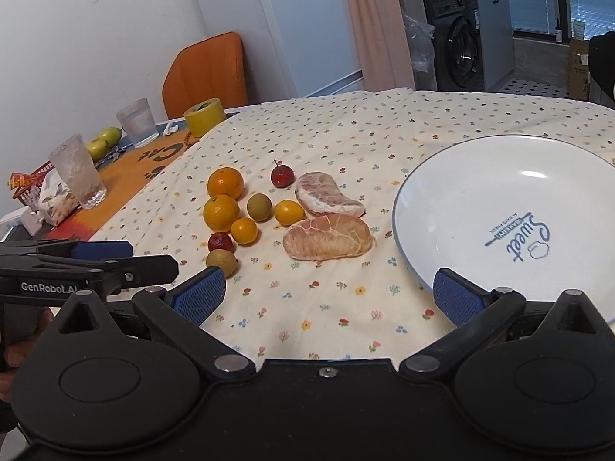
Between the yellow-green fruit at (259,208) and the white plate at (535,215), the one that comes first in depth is the white plate.
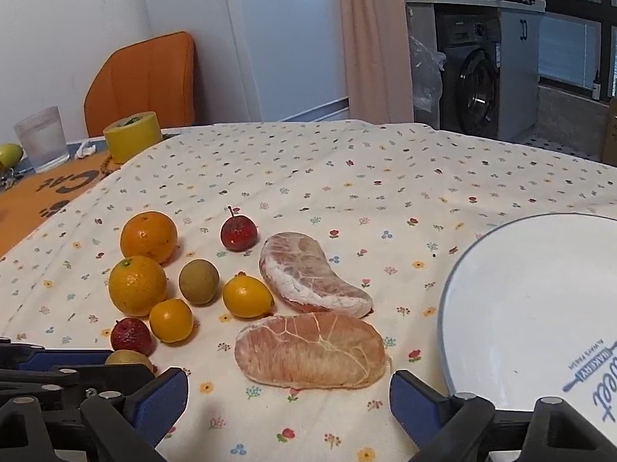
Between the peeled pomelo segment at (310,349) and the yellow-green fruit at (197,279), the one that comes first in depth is the peeled pomelo segment.
